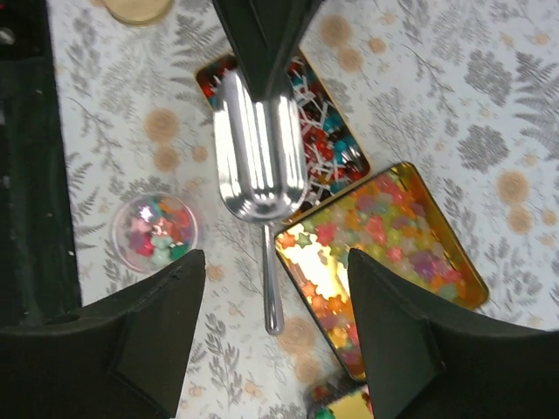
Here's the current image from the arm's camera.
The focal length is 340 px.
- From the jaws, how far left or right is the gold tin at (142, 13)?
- The side offset from the fingertips to the gold tin at (142, 13) works out to 161 mm to the left.
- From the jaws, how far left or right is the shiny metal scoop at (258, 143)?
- The side offset from the fingertips to the shiny metal scoop works out to 12 mm to the left.
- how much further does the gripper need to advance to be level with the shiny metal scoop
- The forward offset of the shiny metal scoop from the gripper's fingertips along the approach axis is 89 mm.
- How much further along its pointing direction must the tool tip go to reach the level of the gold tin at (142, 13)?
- Only counting the approach direction, the gold tin at (142, 13) is forward of the fingertip plane by 352 mm.
